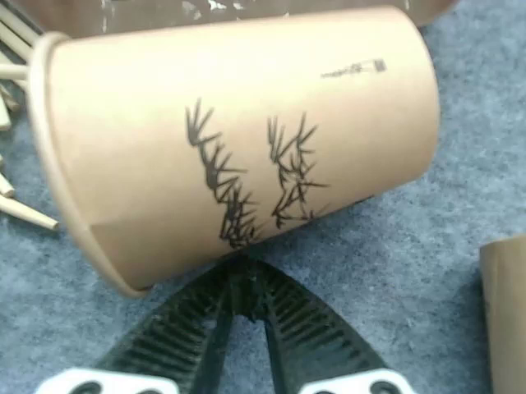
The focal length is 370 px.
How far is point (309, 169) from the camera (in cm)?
8.4
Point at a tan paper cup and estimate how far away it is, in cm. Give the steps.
Location: (192, 143)
Opposite edges: (45, 168), (436, 137)
Size in the image = √((436 − 45)² + (168 − 137)²) = 392 px
True size ≈ 8.6 cm
Depth = focal length × true size ÷ size in the image = 370 × 8.6 ÷ 392 = 8.1 cm
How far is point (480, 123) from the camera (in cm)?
13.9
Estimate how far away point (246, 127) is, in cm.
7.9
